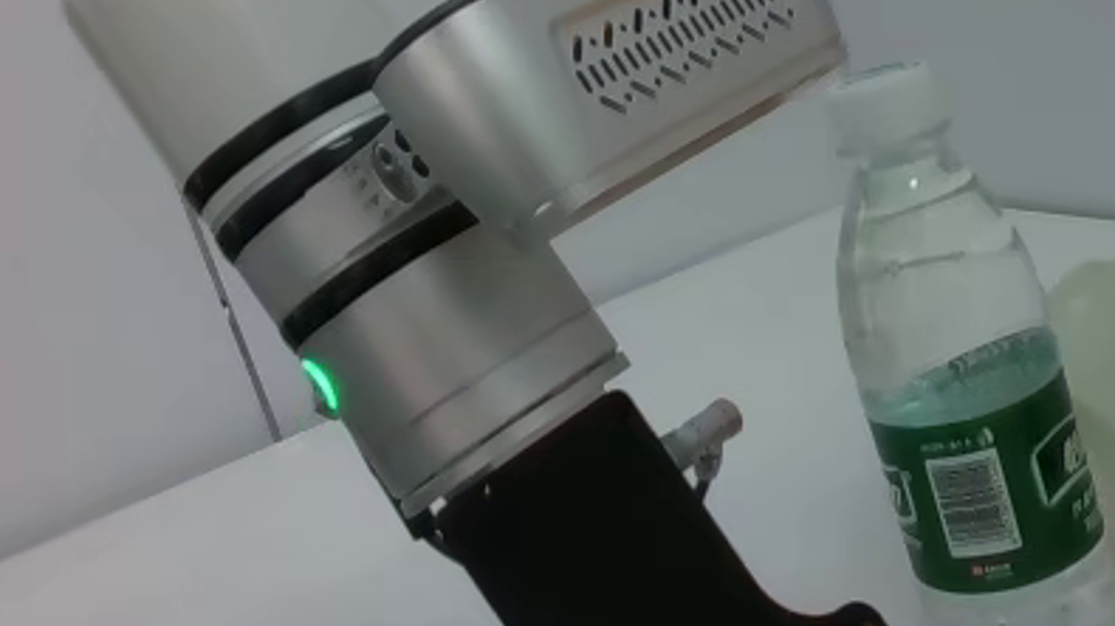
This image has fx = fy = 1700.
Question: how long is the cap
1. 21 mm
2. 14 mm
3. 32 mm
Answer: 3

Question: What's the distance from my viewpoint to the cap?
1. 193 mm
2. 469 mm
3. 301 mm
Answer: 2

